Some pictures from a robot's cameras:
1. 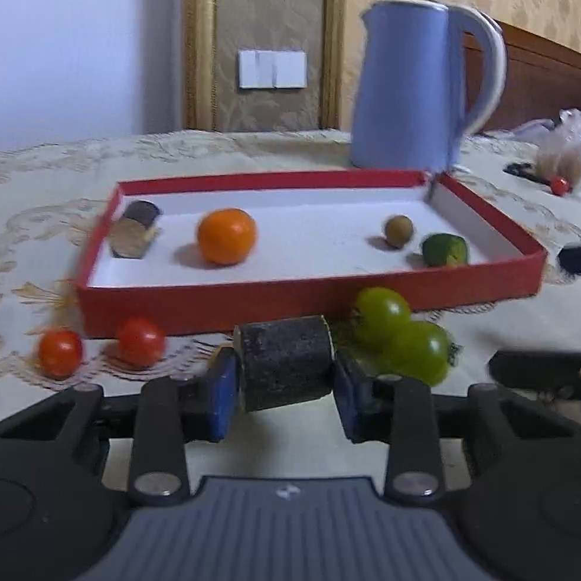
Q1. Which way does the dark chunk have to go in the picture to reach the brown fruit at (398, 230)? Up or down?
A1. Up

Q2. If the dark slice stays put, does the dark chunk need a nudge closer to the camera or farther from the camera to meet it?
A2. Farther

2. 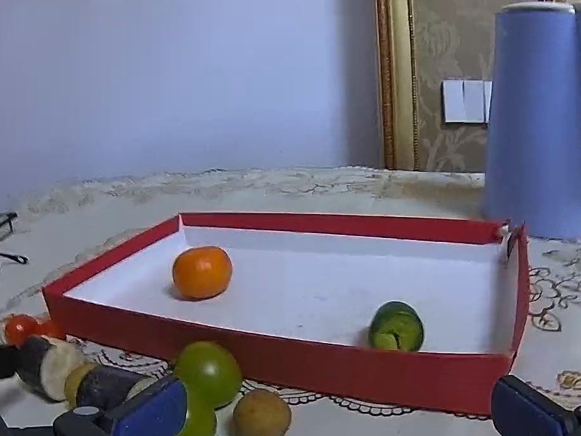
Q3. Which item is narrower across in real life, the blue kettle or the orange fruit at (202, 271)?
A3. The orange fruit

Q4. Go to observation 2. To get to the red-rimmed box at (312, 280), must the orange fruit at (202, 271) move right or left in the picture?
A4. Right

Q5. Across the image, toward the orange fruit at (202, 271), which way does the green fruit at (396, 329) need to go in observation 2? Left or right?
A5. Left

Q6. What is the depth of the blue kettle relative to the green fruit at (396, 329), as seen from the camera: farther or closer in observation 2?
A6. Farther

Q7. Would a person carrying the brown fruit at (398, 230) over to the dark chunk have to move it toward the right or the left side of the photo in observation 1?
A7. Left

